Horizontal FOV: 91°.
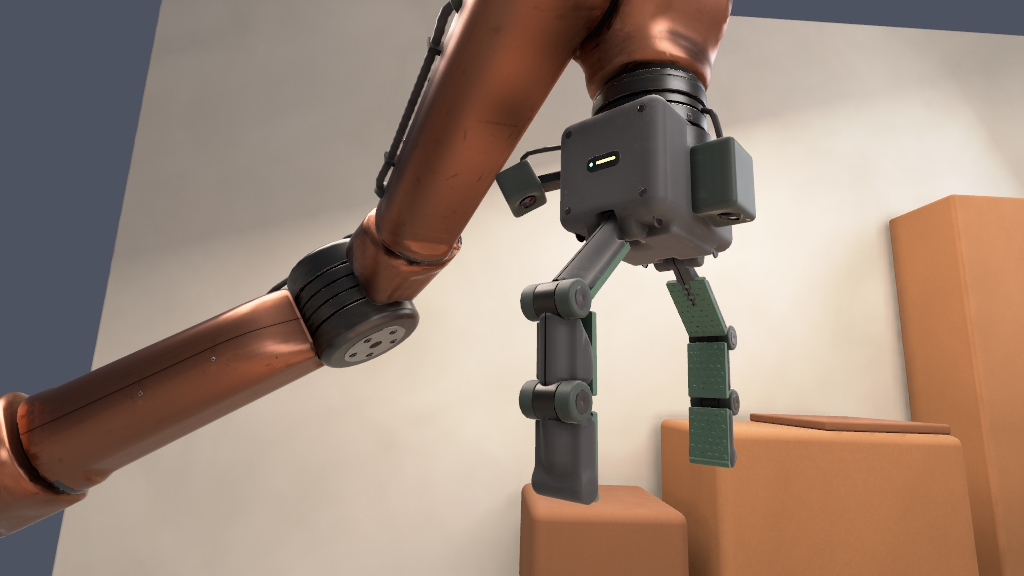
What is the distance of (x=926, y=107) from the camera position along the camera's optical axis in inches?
61.45

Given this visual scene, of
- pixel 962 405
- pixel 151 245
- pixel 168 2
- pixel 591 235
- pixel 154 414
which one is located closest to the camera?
pixel 591 235

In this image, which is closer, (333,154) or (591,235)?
(591,235)

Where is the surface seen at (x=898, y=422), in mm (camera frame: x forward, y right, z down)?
(1045, 794, 276)

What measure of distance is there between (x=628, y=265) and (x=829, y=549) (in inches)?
30.28

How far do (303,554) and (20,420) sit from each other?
3.293 feet

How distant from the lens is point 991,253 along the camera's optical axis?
4.102 ft

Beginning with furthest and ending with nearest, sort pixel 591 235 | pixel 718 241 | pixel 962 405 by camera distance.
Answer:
pixel 962 405 → pixel 718 241 → pixel 591 235

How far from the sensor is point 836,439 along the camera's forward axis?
0.99m

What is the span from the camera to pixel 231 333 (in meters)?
0.44

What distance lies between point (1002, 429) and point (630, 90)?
146.0 centimetres

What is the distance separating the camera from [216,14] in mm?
1494

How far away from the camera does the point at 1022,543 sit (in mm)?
1121

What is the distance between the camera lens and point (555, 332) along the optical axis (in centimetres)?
20.0

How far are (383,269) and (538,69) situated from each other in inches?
8.25

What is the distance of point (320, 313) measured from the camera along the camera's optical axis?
0.46 m

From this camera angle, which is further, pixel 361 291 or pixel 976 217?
pixel 976 217

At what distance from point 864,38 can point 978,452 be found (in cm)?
123.7

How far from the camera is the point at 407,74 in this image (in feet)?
4.89

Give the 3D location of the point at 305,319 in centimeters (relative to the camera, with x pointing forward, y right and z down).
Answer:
(47.2, -19.2, 2.9)

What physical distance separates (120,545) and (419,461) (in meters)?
0.73

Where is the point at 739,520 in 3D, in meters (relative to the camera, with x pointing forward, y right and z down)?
(0.946, 0.423, 0.432)

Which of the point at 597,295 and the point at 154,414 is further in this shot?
the point at 597,295
